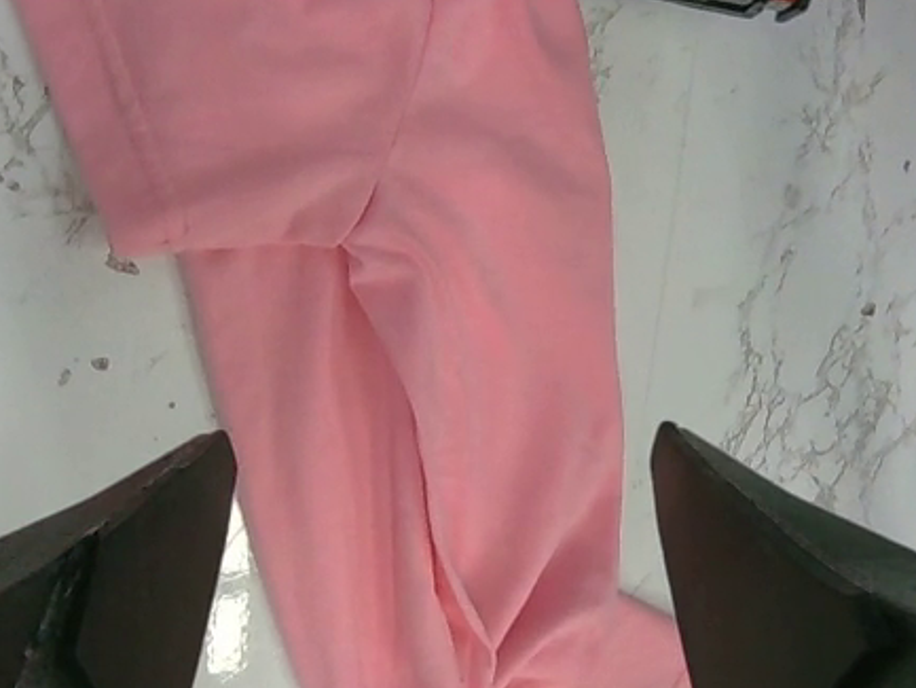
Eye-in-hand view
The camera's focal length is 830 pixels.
Quick one: fingertip distance to the pink cloth seen at (316, 64)? (in cm)
18.6

